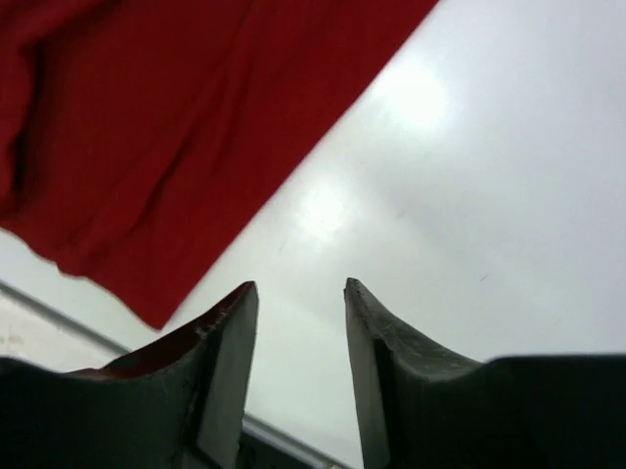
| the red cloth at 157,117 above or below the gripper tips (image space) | above |
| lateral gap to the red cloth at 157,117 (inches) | left 3.6 |
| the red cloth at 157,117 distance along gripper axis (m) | 0.130 |
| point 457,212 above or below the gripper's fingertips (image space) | above |
